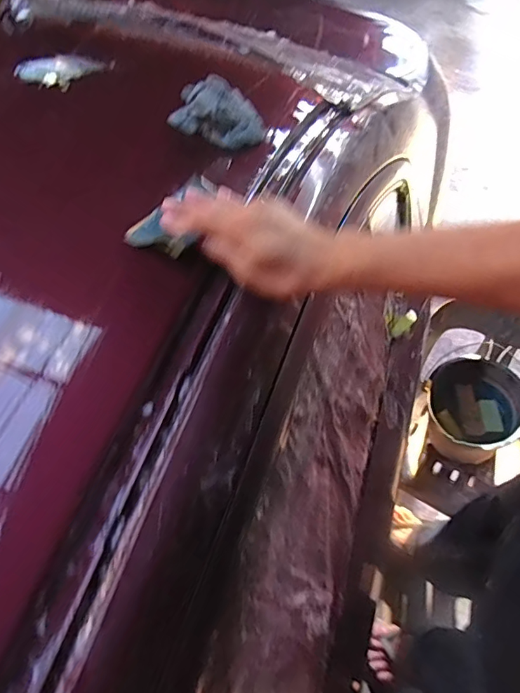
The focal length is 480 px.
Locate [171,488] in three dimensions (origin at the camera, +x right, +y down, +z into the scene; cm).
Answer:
(-6.5, 10.4, 35.2)

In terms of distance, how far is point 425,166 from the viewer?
1.08 m

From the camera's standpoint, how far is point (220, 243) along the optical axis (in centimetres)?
43.9

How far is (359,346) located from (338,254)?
0.898 feet

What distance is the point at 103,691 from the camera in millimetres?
288

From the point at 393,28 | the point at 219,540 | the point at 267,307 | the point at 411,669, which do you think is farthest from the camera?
the point at 393,28

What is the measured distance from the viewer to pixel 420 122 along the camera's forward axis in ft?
3.51

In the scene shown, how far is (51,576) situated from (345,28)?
1634 mm

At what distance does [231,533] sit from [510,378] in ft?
3.91

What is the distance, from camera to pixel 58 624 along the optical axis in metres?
0.31

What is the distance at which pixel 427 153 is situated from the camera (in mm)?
1092

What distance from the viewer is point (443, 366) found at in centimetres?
141.4

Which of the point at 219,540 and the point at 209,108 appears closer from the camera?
the point at 219,540

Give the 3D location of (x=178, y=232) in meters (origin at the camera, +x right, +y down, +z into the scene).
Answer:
(-0.079, -0.110, 0.460)

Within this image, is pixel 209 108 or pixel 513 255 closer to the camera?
pixel 513 255

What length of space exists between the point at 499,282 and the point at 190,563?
1.013 feet

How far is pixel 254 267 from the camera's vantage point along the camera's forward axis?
424mm

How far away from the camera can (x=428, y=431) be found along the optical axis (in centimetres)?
145.8

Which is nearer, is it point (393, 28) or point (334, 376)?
point (334, 376)

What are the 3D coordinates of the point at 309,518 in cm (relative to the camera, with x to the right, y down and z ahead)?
(5.3, 18.5, 52.4)

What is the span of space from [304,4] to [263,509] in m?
1.58

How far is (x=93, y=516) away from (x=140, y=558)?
53 millimetres

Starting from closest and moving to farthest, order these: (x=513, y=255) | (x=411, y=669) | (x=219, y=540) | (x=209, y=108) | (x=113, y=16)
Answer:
(x=513, y=255)
(x=219, y=540)
(x=209, y=108)
(x=113, y=16)
(x=411, y=669)
